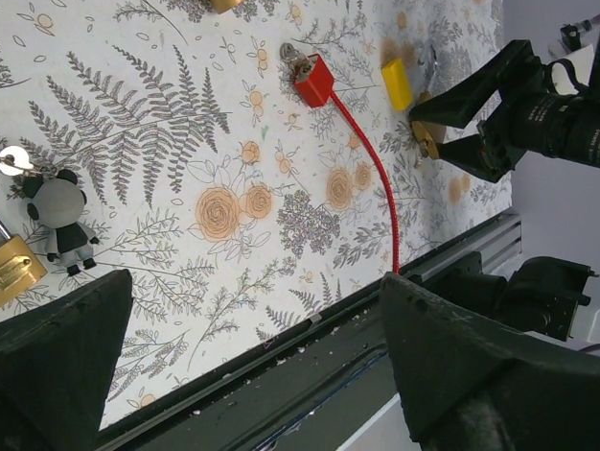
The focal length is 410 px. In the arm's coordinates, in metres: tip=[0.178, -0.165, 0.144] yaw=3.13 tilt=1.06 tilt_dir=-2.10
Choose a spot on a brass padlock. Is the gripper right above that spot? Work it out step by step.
Brass padlock: pixel (9, 269)
Going straight down, the gripper lands at: (105, 252)
Error right in the image ≈ -0.054 m
Error up in the image ≈ -0.006 m
Image right, in the arm's axes = (cos(yaw), sin(yaw)) = (cos(3.13), sin(3.13)) = (-1.000, 0.012)
Image up, in the arm's axes = (-sin(yaw), cos(yaw)) = (-0.012, -1.000)
Move = error right · image right + error up · image up = -0.054 · (-1.000, 0.012) + (-0.006) · (-0.012, -1.000) = (0.054, 0.005) m
New position = tip + move = (0.178, -0.165) + (0.054, 0.005) = (0.232, -0.160) m
Length of the move = √(0.054² + 0.005²) = 0.054 m
Lined up (within 0.02 m)? 0.054 ≥ 0.02, so no
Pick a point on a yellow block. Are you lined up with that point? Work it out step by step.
Yellow block: pixel (392, 71)
Going straight down, the gripper lands at: (105, 252)
Error right in the image ≈ 0.304 m
Error up in the image ≈ 0.180 m
Image right, in the arm's axes = (cos(yaw), sin(yaw)) = (cos(3.13), sin(3.13)) = (-1.000, 0.012)
Image up, in the arm's axes = (-sin(yaw), cos(yaw)) = (-0.012, -1.000)
Move = error right · image right + error up · image up = 0.304 · (-1.000, 0.012) + 0.180 · (-0.012, -1.000) = (-0.306, -0.176) m
New position = tip + move = (0.178, -0.165) + (-0.306, -0.176) = (-0.128, -0.341) m
Length of the move = √((-0.306)² + (-0.176)²) = 0.353 m
Lined up (within 0.02 m)? 0.353 ≥ 0.02, so no
